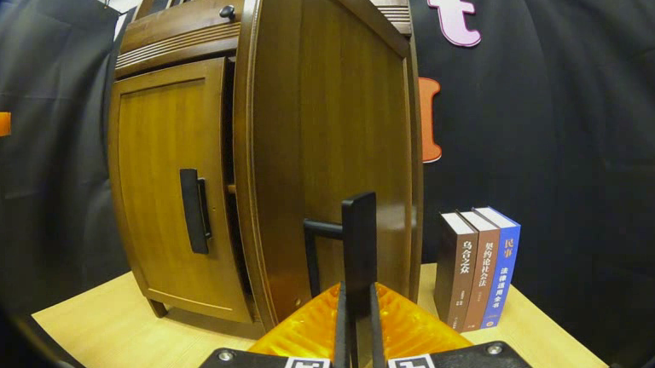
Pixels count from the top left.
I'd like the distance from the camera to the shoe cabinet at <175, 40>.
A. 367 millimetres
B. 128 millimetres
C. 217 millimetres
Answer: A
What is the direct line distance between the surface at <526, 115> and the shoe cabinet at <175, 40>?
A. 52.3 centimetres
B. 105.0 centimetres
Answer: B
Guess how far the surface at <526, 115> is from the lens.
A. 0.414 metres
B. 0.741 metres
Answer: B
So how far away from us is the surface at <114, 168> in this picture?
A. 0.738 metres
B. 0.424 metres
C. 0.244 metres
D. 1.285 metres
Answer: B
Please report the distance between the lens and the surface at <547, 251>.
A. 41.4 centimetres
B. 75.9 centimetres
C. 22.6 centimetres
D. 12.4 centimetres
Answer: B
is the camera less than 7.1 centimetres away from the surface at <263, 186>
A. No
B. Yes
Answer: A
